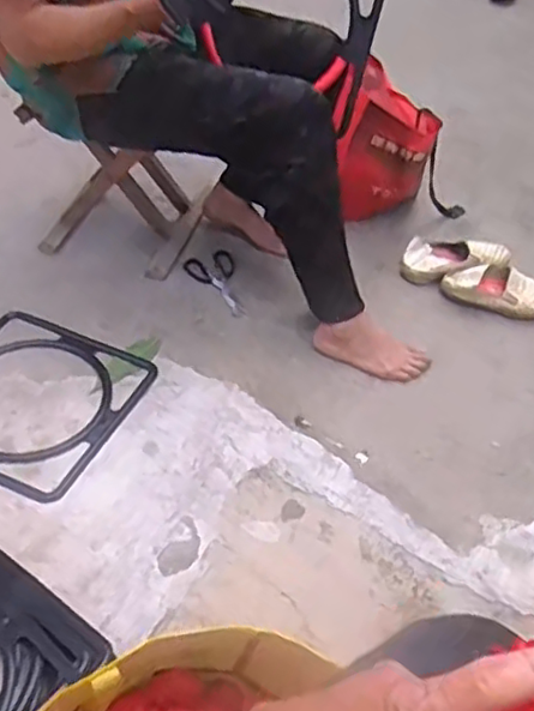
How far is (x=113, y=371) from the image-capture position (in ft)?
4.120

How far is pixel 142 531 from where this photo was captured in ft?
3.390

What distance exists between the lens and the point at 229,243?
4.900 feet

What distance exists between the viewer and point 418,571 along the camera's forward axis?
108.3 centimetres

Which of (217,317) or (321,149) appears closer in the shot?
(321,149)

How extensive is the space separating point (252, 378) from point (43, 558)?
452 millimetres

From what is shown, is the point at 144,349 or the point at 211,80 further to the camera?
the point at 144,349

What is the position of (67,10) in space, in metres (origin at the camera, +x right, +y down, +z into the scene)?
(-0.267, -0.463, 1.001)

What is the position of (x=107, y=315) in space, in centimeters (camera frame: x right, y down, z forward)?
(-29.3, -7.2, 134.7)

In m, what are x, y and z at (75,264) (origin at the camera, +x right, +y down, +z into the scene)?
(-0.377, -0.178, 1.446)

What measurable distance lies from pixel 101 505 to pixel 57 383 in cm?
25.8

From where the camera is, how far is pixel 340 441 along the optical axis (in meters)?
1.203

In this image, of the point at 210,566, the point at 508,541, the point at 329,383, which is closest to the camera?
the point at 210,566

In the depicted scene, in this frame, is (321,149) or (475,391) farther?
(475,391)

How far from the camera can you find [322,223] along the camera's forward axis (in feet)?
3.862

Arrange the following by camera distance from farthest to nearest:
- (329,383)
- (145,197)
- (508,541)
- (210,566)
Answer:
1. (145,197)
2. (329,383)
3. (508,541)
4. (210,566)

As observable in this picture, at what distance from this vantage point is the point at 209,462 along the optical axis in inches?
44.40

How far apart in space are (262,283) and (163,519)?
53.8 cm

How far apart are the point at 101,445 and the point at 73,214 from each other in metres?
0.564

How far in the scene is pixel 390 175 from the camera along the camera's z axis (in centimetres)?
145.4

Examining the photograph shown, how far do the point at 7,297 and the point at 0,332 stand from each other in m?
0.086

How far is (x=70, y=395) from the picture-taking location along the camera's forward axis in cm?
120.7

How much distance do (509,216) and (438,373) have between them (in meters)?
0.542
